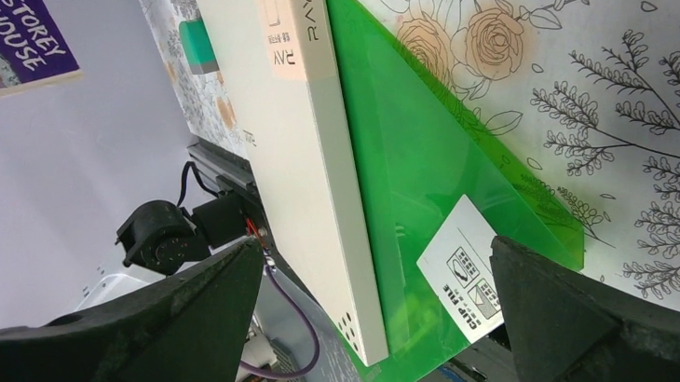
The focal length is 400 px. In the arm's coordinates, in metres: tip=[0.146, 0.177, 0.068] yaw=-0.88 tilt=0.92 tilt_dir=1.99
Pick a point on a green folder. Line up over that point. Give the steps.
Green folder: pixel (430, 156)
Spot straight below the gripper: (472, 191)
Gap right in the image: about -0.029 m
Gap up in the image: about 0.002 m
Image right, in the arm's axes = (cos(yaw), sin(yaw)) = (cos(-0.88), sin(-0.88)) = (0.637, -0.771)
Image up, in the arm's axes = (-sin(yaw), cos(yaw)) = (0.771, 0.637)
Move = gap right * image right + gap up * image up = -0.029 * (0.637, -0.771) + 0.002 * (0.771, 0.637) = (-0.017, 0.024) m
New position = tip + move = (0.146, 0.177) + (-0.017, 0.024) = (0.129, 0.201) m
Distance to move = sqrt((-0.017)^2 + 0.024^2) = 0.029 m
Already lined up (within 0.02 m)? 0.029 >= 0.02, so no
